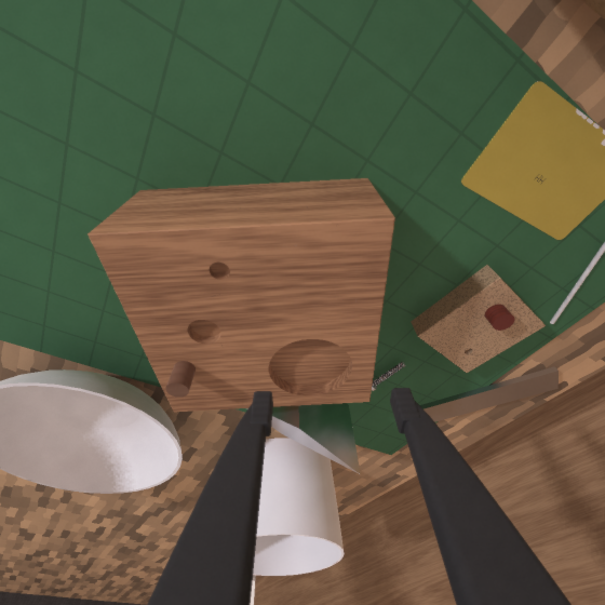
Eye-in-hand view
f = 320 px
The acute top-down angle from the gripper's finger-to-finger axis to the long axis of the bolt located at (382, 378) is 48°.
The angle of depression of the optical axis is 53°.
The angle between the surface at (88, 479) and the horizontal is 62°.
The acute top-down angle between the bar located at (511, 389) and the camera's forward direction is 67°.
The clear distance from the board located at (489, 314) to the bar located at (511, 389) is 2.0 in.
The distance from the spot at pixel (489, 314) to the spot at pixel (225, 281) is 6.9 in.
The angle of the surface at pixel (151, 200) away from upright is 0°.
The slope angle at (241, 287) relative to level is 0°.
